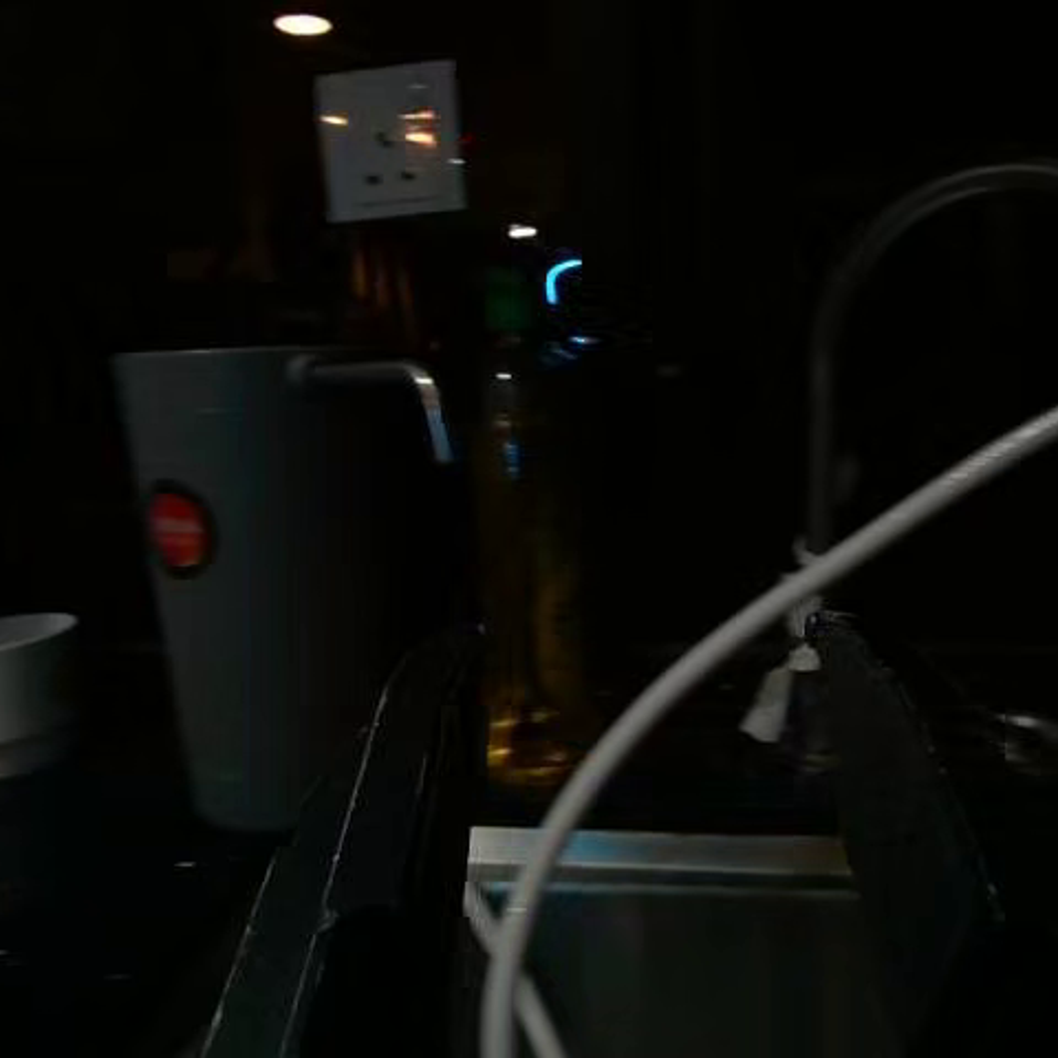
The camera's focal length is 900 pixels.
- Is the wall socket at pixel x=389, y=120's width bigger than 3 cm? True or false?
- True
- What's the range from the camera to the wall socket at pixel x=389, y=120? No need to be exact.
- 51 cm
